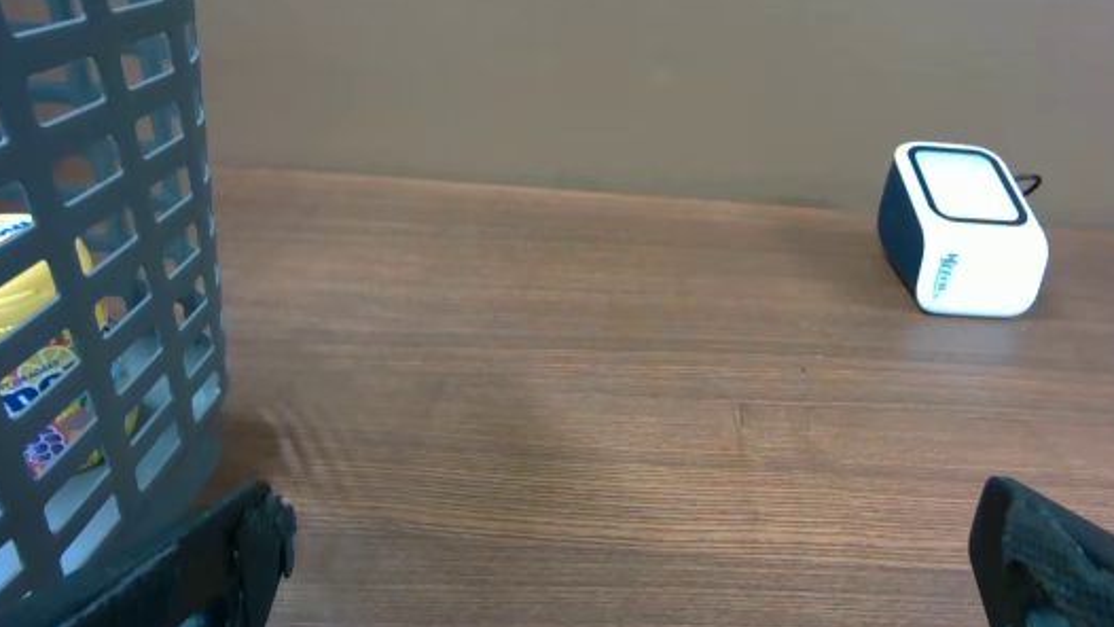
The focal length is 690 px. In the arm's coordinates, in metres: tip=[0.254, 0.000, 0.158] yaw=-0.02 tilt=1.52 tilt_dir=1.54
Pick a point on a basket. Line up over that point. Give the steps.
Basket: pixel (75, 56)
Going straight down, the gripper lands: below the picture
Error right in the picture ≈ -0.142 m
Error up in the picture ≈ 0.108 m
Picture right, in the arm's axes = (cos(yaw), sin(yaw)) = (cos(-0.02), sin(-0.02)) = (1.000, -0.020)
Picture up, in the arm's axes = (-sin(yaw), cos(yaw)) = (0.020, 1.000)
Move = error right * picture right + error up * picture up = -0.142 * (1.000, -0.020) + 0.108 * (0.020, 1.000) = (-0.140, 0.111) m
Goal = tip + move = (0.254, 0.000) + (-0.140, 0.111) = (0.114, 0.111) m
Length of the move = sqrt((-0.140)^2 + 0.111^2) = 0.179 m
Already lined up (within 0.02 m)? 0.179 >= 0.02, so no
